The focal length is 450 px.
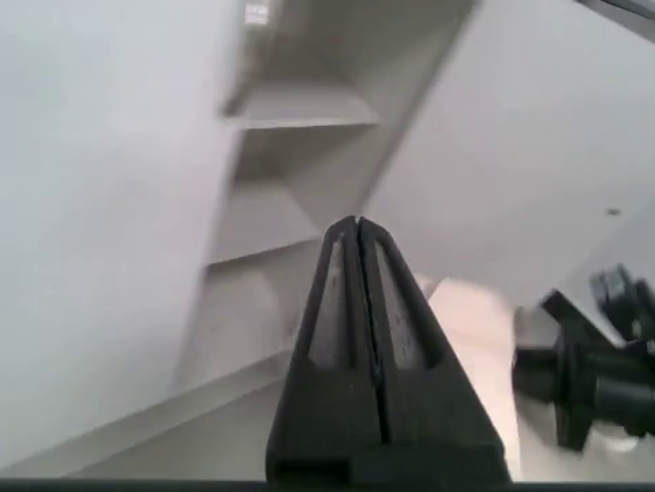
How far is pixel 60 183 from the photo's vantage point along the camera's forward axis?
0.333 meters

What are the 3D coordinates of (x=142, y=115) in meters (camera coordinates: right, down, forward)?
(-0.146, -0.103, 0.349)

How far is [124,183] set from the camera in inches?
14.68

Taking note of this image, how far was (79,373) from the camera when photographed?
474 mm

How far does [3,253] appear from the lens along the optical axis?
13.15 inches

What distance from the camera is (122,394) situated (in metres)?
0.553

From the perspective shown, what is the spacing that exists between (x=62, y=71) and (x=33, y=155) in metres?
0.063

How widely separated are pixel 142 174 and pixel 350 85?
329 millimetres

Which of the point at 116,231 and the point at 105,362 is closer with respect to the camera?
the point at 116,231

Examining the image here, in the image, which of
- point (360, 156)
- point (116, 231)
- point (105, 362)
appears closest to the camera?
point (116, 231)

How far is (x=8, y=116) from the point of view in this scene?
0.930 ft

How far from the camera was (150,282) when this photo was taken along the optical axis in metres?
0.465

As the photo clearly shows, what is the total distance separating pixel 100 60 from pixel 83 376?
344 mm

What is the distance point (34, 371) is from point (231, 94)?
0.328 meters

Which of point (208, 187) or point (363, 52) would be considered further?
point (363, 52)

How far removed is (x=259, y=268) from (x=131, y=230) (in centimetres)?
36.5

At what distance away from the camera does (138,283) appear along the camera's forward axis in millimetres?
455

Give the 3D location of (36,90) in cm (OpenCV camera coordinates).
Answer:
(-19.1, -10.1, 28.6)

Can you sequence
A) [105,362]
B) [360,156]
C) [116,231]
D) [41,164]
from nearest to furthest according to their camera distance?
1. [41,164]
2. [116,231]
3. [105,362]
4. [360,156]

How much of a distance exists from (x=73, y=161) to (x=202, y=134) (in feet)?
0.362

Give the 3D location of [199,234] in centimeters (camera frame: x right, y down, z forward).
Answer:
(-13.5, -1.2, 46.8)

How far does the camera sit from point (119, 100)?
1.078ft

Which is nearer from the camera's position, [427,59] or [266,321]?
[427,59]
